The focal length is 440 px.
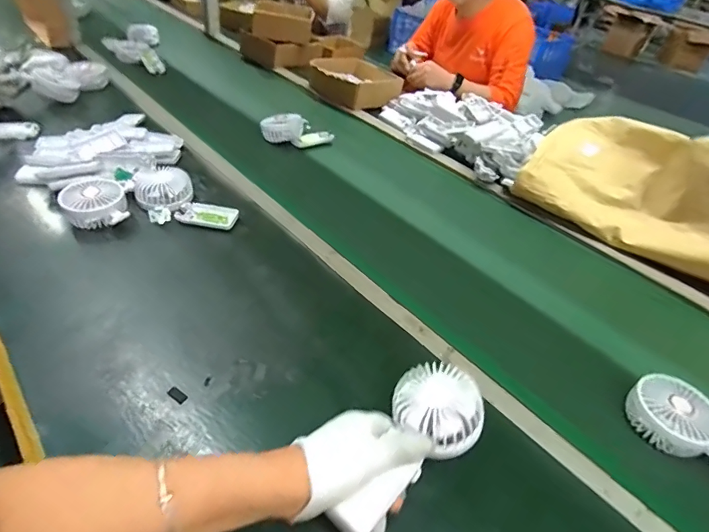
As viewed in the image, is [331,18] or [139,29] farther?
[331,18]

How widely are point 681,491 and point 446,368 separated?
0.995 ft

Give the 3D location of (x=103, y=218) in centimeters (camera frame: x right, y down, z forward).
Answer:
(-37.8, -7.1, 66.5)

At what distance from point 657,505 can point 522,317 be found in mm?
272

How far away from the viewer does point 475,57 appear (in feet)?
4.399

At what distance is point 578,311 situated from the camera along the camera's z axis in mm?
632

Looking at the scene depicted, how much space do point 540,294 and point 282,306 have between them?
15.09 inches

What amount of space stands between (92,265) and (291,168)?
46.2 centimetres

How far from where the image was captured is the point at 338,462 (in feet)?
1.212

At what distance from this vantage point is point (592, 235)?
2.659 ft

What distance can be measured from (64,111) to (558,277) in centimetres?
106.7

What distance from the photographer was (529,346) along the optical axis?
65.5cm

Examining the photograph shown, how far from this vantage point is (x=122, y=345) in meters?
0.529

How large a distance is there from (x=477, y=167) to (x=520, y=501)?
653 mm

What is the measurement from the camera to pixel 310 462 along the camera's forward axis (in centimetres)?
36.7

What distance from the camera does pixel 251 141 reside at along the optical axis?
1.073 m

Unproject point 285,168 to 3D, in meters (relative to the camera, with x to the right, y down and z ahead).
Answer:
(-0.153, -0.216, 0.976)

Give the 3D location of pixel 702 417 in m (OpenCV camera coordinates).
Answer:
(0.378, 0.165, 0.481)

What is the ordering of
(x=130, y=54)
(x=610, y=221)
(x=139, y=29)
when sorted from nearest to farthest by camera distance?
(x=610, y=221)
(x=130, y=54)
(x=139, y=29)

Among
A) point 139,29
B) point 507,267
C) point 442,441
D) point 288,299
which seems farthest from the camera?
point 139,29

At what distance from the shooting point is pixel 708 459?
47.4 cm

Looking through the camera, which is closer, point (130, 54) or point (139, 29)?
point (130, 54)

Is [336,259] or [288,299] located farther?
[336,259]
